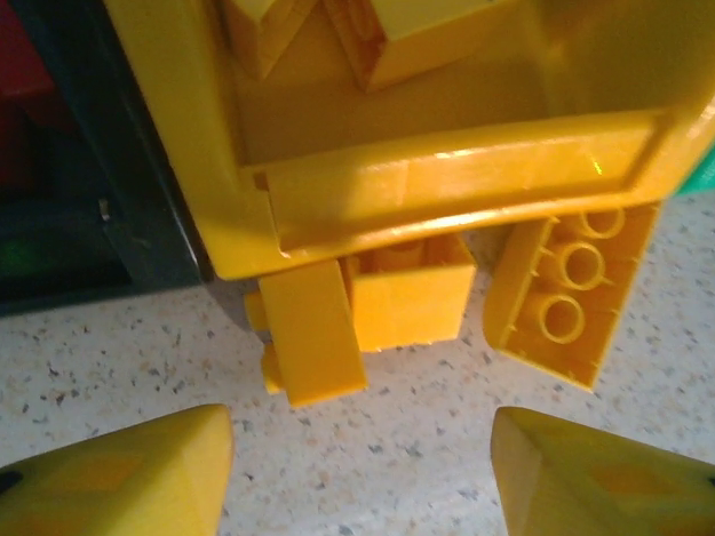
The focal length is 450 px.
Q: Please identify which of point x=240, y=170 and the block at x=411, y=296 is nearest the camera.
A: That would be point x=240, y=170.
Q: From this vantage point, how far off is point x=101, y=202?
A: It's roughly 3.2 inches from the lens.
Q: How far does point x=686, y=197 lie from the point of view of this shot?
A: 6.1 inches or so.
